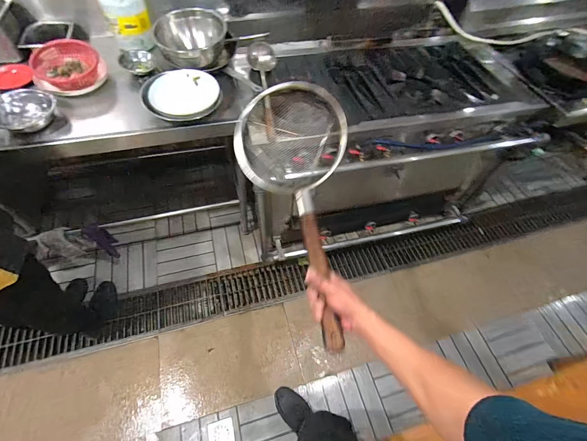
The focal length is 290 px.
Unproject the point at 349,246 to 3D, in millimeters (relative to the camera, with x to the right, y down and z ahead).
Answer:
(314, 143, 1623)

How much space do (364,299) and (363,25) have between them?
1.39 metres

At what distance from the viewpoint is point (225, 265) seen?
1.59 metres

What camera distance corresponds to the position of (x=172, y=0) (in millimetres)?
1133

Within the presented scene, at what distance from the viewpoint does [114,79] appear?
1030 millimetres

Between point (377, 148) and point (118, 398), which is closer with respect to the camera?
point (377, 148)

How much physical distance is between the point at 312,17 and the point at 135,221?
1399 mm

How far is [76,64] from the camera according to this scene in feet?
3.36

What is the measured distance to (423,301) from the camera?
5.057 feet

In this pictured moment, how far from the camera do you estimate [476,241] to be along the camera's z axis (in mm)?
1677

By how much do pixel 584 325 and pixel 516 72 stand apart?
1.25 meters

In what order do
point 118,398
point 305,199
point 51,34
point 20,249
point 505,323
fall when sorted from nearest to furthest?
point 305,199 < point 20,249 < point 51,34 < point 118,398 < point 505,323

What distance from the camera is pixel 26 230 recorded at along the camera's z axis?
3.964 feet

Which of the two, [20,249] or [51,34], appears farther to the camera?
[51,34]

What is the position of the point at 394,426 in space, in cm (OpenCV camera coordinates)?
(41.5, 84.1, 119.0)

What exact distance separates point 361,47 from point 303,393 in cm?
153.4

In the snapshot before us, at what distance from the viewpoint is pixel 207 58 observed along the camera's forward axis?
103.4 cm

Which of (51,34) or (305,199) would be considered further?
(51,34)

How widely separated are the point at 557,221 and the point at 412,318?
953mm

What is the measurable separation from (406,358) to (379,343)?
0.06 m

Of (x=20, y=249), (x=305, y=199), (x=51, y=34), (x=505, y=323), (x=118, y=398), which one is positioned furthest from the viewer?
(x=505, y=323)

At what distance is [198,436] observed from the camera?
1.17 meters

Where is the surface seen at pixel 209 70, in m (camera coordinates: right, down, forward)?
(-0.306, -0.547, 1.066)
